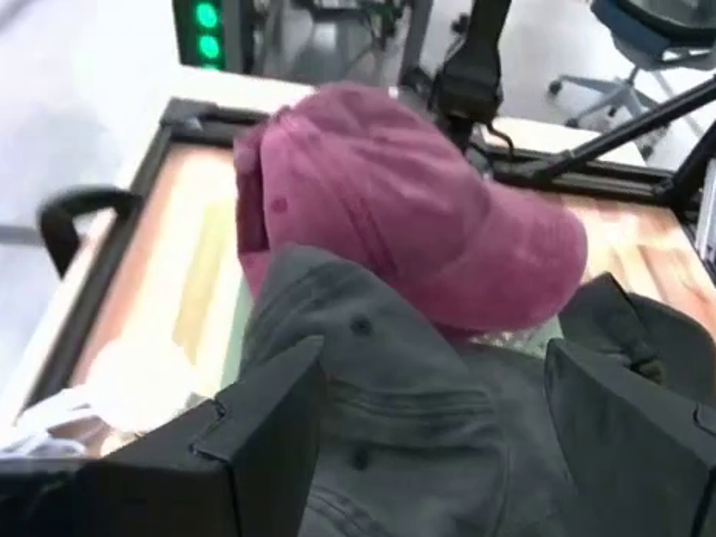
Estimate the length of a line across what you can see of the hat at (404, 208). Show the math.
Real span ~ 23.1 cm
Edges: (237, 176), (585, 244)
Span in the image = sqrt((585 - 237)**2 + (244 - 176)**2) = 355 px
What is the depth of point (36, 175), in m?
1.668
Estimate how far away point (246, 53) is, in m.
1.730
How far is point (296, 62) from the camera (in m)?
2.203
